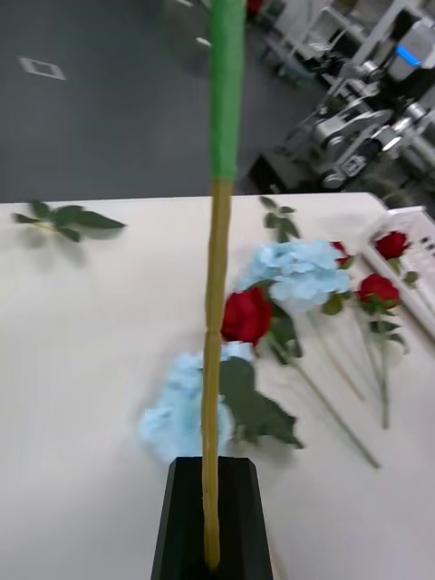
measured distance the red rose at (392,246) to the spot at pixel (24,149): 64.0 inches.
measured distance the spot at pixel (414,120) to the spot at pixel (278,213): 69.5 inches.
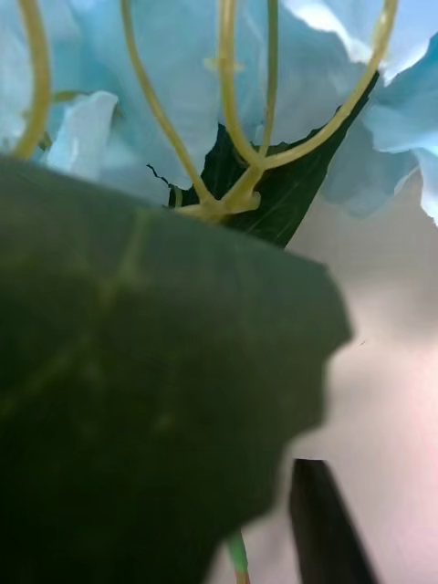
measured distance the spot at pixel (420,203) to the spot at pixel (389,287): 1.2 inches.
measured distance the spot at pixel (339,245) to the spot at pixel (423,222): 1.2 inches.
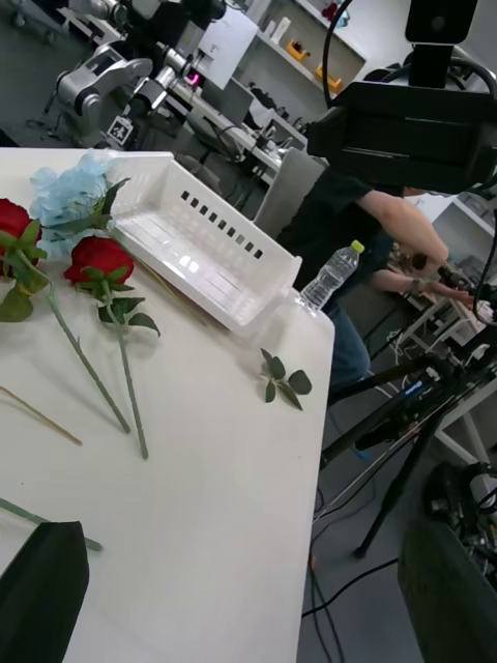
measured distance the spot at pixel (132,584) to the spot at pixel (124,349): 10.4 inches.
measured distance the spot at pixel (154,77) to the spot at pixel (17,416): 81.0 inches.
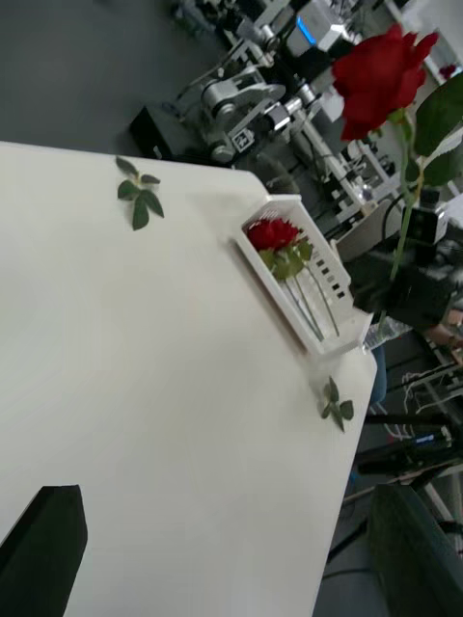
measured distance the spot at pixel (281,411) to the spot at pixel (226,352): 5.8 inches.
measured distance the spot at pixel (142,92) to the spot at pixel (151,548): 121.7 inches.
